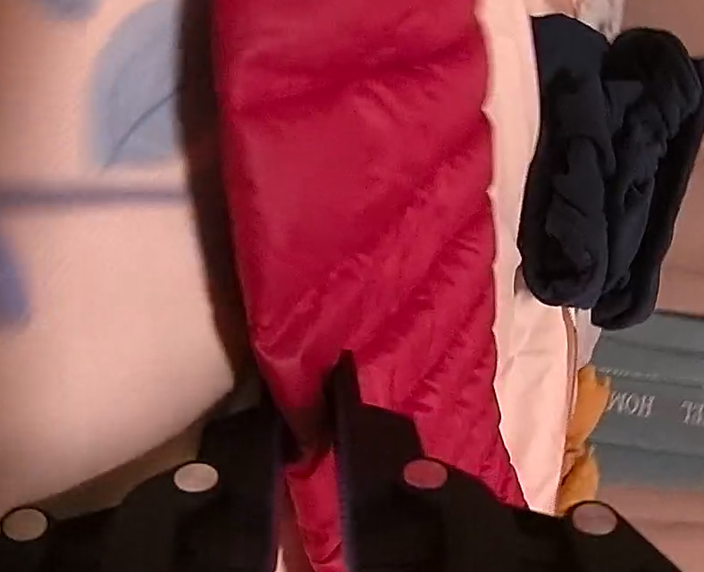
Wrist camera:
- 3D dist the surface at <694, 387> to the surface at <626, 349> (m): 0.23
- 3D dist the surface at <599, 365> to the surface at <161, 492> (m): 1.47
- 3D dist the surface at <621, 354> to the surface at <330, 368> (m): 1.42
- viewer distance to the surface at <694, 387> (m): 1.25
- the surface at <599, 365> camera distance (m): 1.35
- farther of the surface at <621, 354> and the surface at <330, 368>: surface at <621, 354>
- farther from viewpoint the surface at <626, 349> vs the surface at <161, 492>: surface at <626, 349>
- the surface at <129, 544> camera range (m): 0.06
